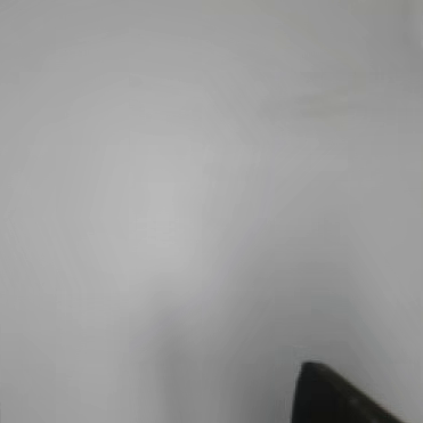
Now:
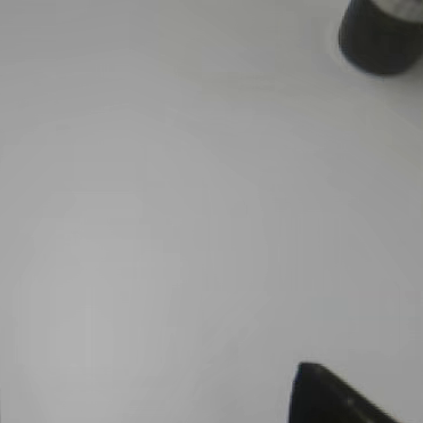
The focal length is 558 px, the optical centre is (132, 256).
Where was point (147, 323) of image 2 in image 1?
[208, 417]
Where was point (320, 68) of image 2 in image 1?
[402, 48]
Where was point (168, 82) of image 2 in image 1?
[201, 105]
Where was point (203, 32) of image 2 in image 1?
[239, 16]
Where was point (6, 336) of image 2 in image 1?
out of view
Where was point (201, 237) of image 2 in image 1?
[257, 313]
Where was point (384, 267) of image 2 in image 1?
out of view
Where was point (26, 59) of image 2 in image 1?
[30, 100]
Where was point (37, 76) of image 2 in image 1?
[46, 123]
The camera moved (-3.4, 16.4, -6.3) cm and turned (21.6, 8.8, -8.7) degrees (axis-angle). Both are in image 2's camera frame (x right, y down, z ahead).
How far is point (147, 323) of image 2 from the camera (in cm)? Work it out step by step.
Same point in image 1: (208, 417)
Lens distortion: small
With the camera's turn undone = (208, 417) rotated by (-21.6, -8.8, 8.7) degrees = (79, 690)
Disparity in y = 690 - 323 = 367 px
Pixels from centre = 690 - 256 = 434 px
Depth = (focal length * move down - pixels from centre * move ahead) / disparity = (558 * 16.4 - 434 * (-6.3)) / 367 = (9151.2 - (-2734.2)) / 367 = 11885.4 / 367 = 32.4 cm
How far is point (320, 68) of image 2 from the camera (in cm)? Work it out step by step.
Same point in image 1: (402, 48)
Lens distortion: small
With the camera's turn undone = (402, 48) rotated by (-21.6, -8.8, 8.7) degrees = (302, 304)
Disparity in y = 304 - 68 = 236 px
Pixels from centre = 304 - 256 = 48 px
Depth = (focal length * move down - pixels from centre * move ahead) / disparity = (558 * 16.4 - 48 * (-6.3)) / 236 = (9151.2 - (-302.4)) / 236 = 9453.6 / 236 = 40.1 cm
